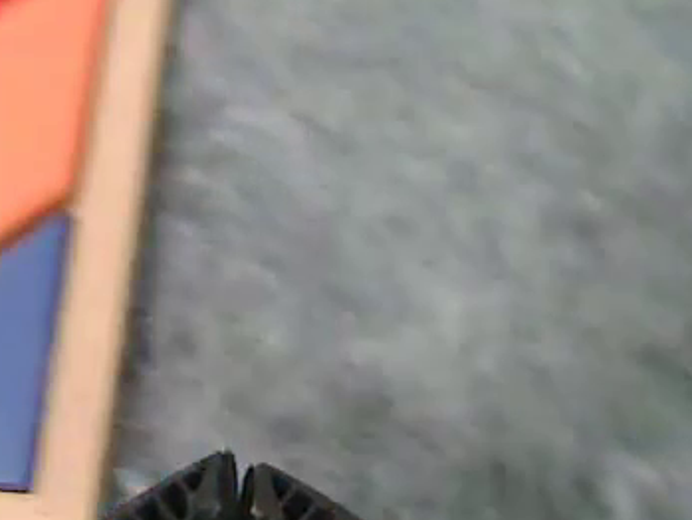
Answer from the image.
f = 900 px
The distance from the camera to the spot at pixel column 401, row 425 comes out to 162 mm.
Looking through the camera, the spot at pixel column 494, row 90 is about 179 mm away.
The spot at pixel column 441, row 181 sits 174 mm from the camera.
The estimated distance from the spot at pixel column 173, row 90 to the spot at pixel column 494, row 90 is 61 mm.
